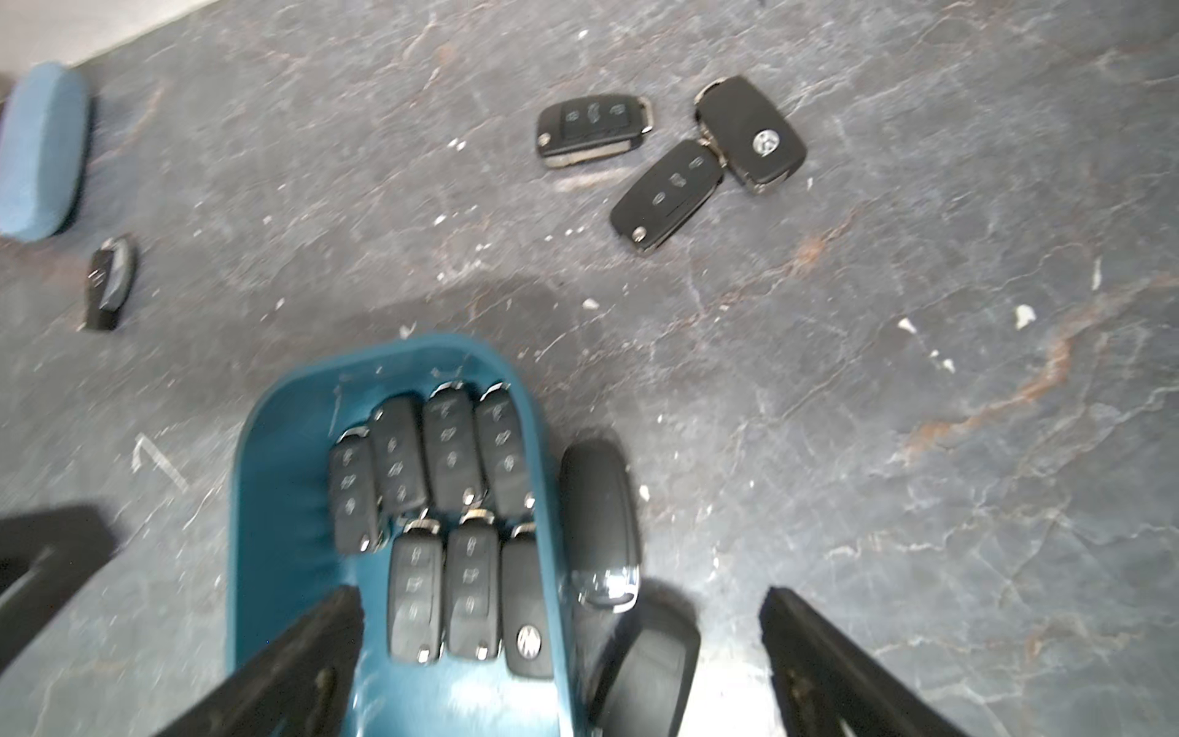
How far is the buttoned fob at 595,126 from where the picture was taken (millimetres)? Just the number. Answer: 244
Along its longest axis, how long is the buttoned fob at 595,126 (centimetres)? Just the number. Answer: 7.0
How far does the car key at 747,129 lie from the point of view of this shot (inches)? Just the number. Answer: 8.8
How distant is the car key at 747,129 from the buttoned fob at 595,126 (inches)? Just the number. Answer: 3.3
